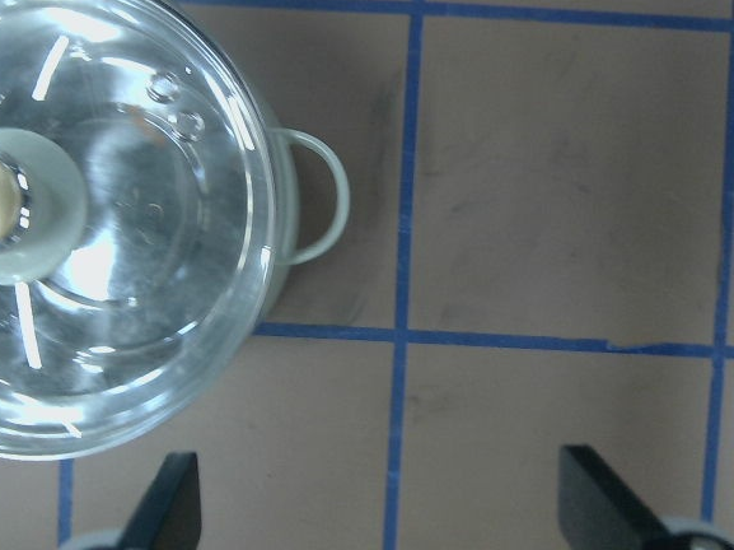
finger-to-lid at (x=74, y=326) gap = 23.0 cm
